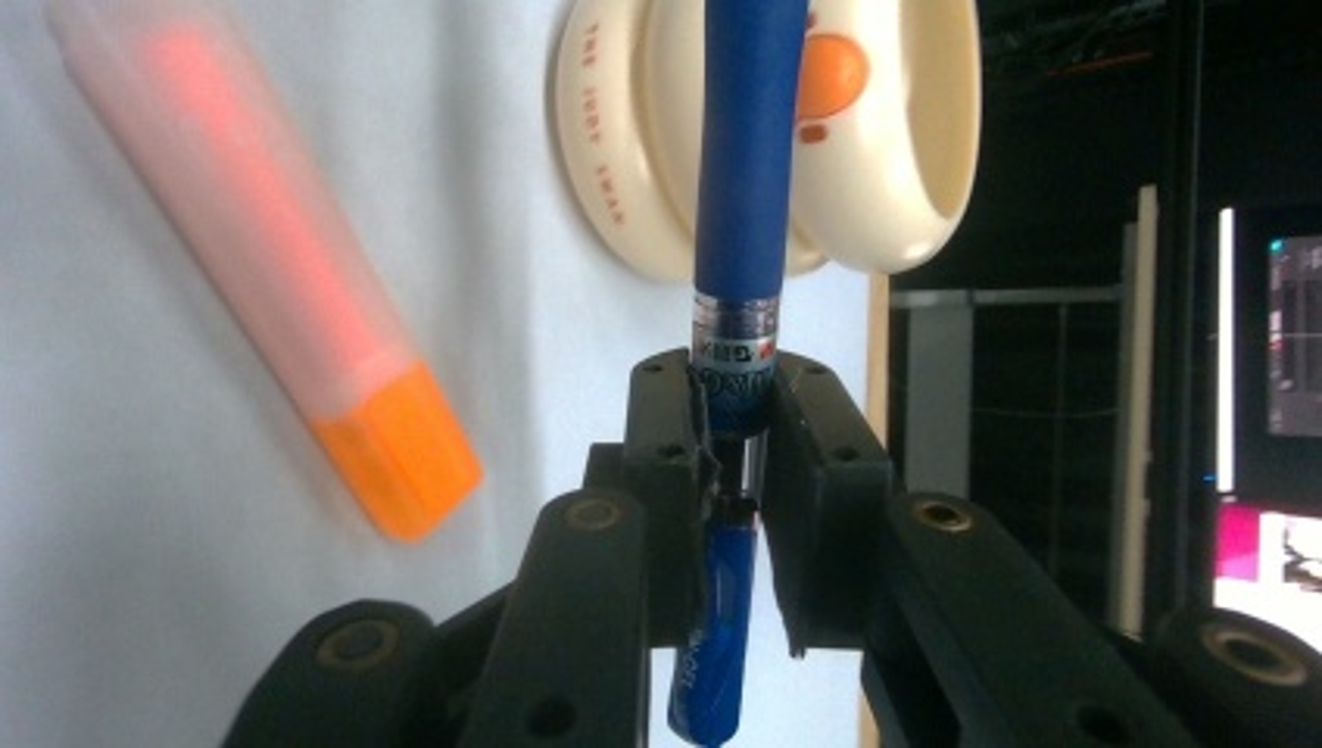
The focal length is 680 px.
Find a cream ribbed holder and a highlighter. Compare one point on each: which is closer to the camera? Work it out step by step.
Cream ribbed holder: pixel (905, 141), depth ≈ 15.3 cm
Highlighter: pixel (266, 266), depth ≈ 12.5 cm
Depths: 12.5 < 15.3
Closer: highlighter
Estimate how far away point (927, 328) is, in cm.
176.4
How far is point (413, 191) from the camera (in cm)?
16.6
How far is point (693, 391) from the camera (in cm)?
9.2
